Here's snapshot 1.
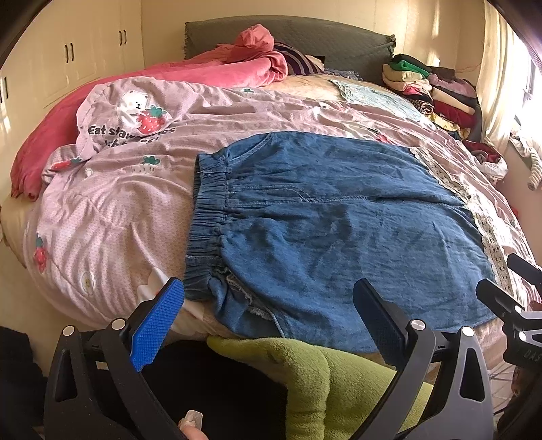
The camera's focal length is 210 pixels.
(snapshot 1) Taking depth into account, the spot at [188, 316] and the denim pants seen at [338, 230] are 17.6 centimeters apart.
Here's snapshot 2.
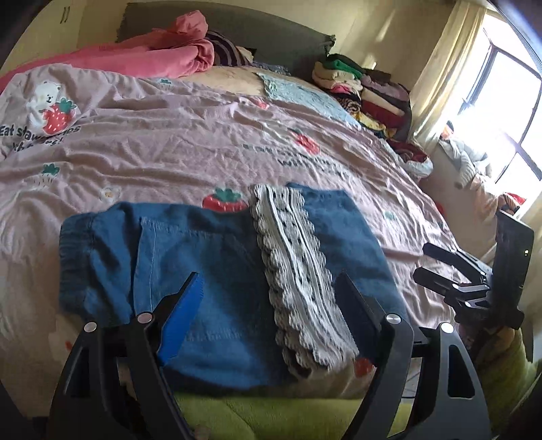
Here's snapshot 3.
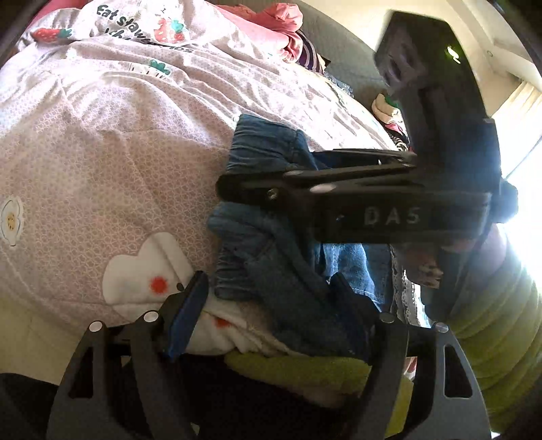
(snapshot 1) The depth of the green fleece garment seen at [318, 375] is 10.7 centimeters.
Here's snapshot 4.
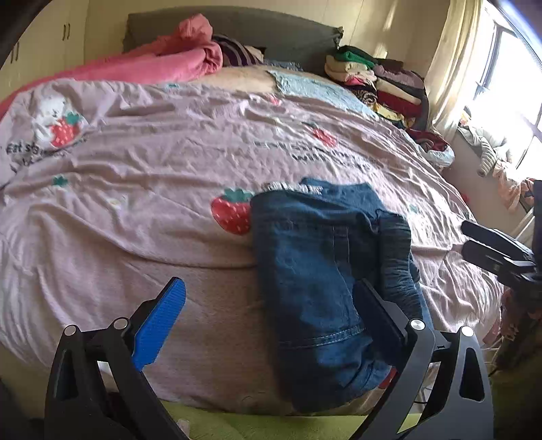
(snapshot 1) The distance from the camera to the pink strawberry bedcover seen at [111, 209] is 22.8 centimeters.
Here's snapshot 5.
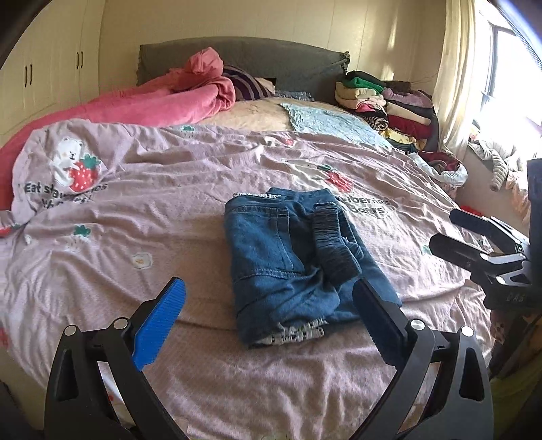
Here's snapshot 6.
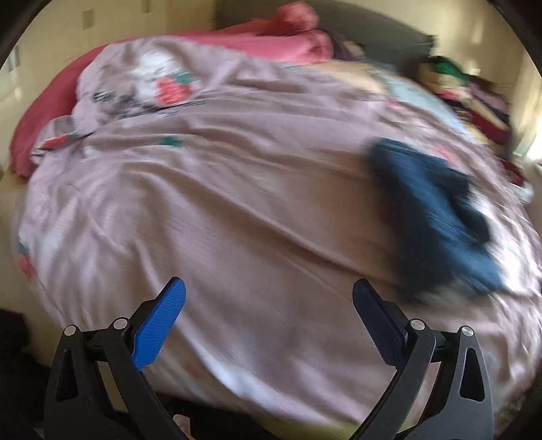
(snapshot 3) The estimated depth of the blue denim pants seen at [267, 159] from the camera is 9.9 centimeters.
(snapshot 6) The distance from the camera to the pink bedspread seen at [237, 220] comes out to 16.6 centimeters.
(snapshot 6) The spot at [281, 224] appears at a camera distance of 16.9 centimeters.
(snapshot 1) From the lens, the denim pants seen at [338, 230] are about 21.5 centimeters away.
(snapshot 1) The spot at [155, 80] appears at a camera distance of 39.2 centimeters.
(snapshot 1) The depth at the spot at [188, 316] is 17.1 centimeters.
